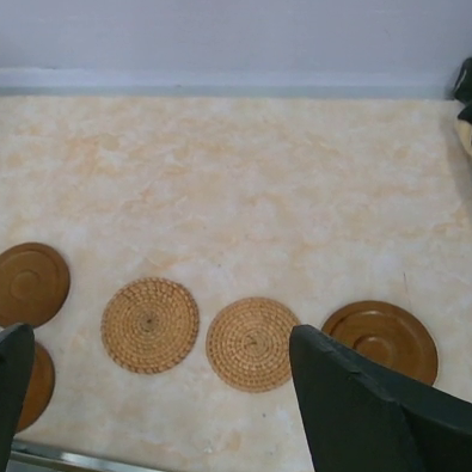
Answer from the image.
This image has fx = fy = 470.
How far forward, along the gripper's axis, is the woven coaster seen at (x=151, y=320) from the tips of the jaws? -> Depth-wise, along the approach, the woven coaster seen at (x=151, y=320) lies in front of the fingers by 8.0 inches.
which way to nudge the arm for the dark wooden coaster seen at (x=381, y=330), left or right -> To center on the dark wooden coaster seen at (x=381, y=330), the arm must translate right.
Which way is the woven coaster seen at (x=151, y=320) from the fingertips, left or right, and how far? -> In the left-right direction, the woven coaster seen at (x=151, y=320) is displaced from the claw by 0.8 inches left.
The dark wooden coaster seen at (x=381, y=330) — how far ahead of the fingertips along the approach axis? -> The approach-axis offset between the TCP and the dark wooden coaster seen at (x=381, y=330) is 6.6 inches.
